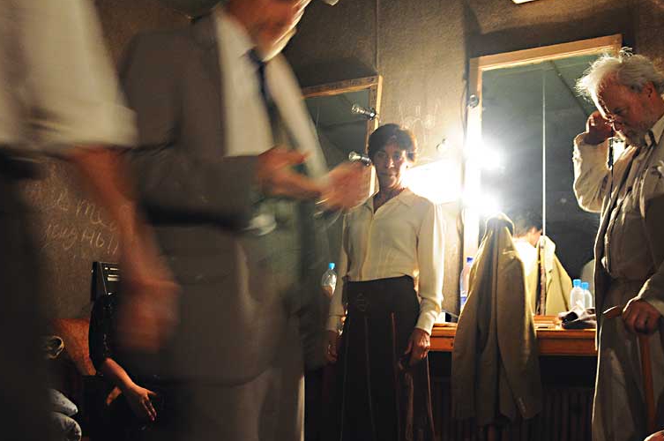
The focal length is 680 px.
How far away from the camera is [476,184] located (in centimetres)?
393

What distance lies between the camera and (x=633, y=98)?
238 centimetres

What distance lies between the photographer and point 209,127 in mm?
1428

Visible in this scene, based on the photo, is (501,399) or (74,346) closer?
(501,399)

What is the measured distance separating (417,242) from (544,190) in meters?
1.04

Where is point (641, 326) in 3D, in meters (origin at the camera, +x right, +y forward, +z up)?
(0.90, 1.94, -0.31)

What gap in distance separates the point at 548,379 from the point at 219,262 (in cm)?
271

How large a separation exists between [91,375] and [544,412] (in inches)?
92.2

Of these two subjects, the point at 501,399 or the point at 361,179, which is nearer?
the point at 361,179

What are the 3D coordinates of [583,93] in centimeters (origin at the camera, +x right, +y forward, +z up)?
(139, 366, 70)

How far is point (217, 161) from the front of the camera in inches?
54.6

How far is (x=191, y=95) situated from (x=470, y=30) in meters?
3.06

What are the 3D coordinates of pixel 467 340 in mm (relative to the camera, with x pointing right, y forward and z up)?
(611, 3026, -541)

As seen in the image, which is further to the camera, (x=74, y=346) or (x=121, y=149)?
(x=74, y=346)

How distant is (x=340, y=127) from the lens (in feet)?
14.6

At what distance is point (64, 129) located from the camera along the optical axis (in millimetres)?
954

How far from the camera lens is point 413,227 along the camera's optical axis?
3137mm

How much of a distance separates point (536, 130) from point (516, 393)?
165cm

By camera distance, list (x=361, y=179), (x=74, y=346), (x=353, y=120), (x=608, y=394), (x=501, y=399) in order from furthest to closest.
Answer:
1. (x=353, y=120)
2. (x=74, y=346)
3. (x=501, y=399)
4. (x=608, y=394)
5. (x=361, y=179)

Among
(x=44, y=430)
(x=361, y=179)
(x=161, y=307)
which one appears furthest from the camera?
(x=361, y=179)

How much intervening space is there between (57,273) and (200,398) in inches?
130

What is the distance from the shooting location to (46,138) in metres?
0.94

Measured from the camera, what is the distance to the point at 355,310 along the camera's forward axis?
3.08 metres
